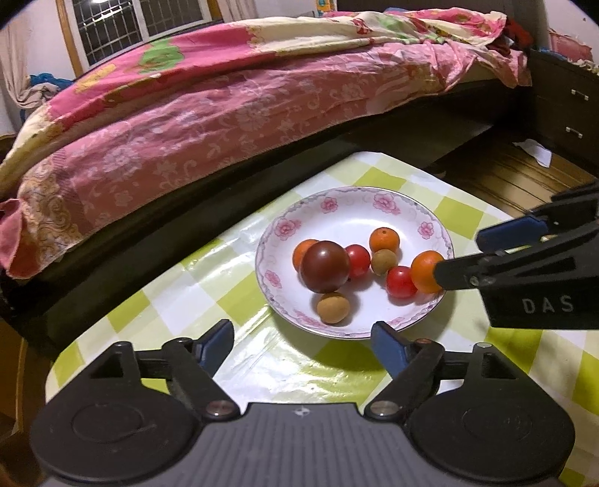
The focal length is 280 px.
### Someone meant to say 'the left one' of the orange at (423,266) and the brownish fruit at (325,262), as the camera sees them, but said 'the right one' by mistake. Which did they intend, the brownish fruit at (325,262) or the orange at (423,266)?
the brownish fruit

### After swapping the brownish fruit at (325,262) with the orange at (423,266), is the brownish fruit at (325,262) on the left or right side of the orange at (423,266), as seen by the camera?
right

